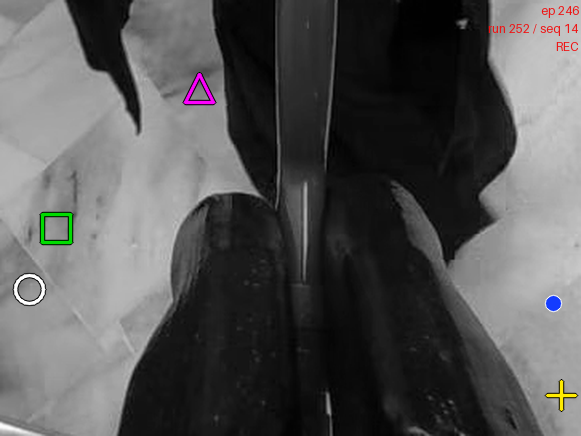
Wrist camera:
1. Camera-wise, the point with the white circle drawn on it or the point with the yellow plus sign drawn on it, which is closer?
The point with the yellow plus sign drawn on it.
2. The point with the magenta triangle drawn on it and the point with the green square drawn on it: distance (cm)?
Approx. 32.3 centimetres.
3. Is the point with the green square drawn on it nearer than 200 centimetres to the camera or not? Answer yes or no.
Yes.
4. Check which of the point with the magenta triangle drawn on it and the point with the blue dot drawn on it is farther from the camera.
The point with the magenta triangle drawn on it.
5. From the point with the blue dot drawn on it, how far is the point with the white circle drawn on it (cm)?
Approx. 76.1 centimetres.
